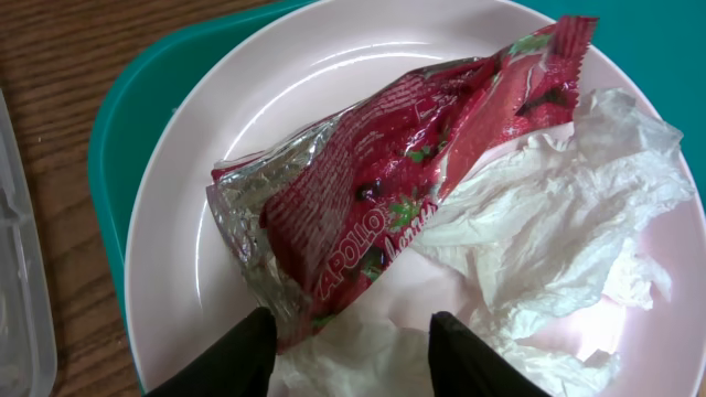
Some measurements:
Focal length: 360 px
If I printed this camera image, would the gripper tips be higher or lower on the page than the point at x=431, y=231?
Lower.
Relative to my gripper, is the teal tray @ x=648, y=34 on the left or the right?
Right.
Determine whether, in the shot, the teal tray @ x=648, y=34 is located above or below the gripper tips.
Above.
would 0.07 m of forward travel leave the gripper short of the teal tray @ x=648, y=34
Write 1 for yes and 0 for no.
1
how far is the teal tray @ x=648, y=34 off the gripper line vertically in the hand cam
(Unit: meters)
Up by 0.069 m.
